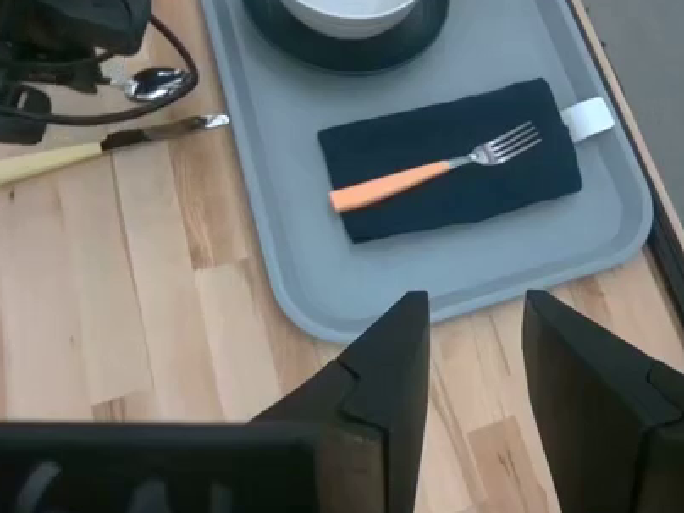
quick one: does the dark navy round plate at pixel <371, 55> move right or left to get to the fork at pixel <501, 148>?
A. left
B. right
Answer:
B.
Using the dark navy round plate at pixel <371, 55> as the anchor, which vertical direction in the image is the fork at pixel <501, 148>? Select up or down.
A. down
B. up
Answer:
A.
